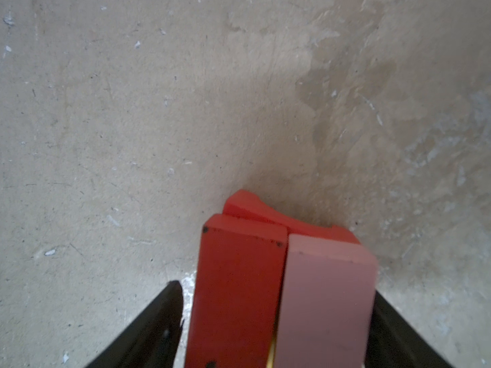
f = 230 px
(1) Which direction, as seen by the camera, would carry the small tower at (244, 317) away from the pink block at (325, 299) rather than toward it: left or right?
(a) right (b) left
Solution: b
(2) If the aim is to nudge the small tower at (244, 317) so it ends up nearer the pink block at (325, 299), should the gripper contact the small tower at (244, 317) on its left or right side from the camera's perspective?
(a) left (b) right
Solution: a
